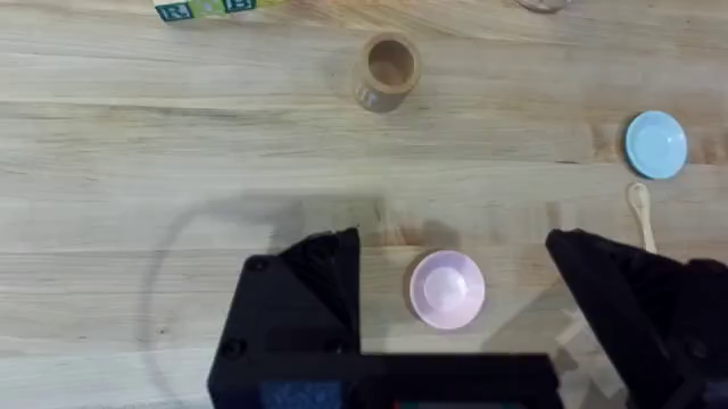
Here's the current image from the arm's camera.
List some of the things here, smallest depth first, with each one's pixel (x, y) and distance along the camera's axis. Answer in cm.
brown cup: [388, 67], 41.7 cm
pink bowl: [447, 290], 42.7 cm
wooden spoon: [637, 193], 47.6 cm
light blue plate: [655, 142], 48.0 cm

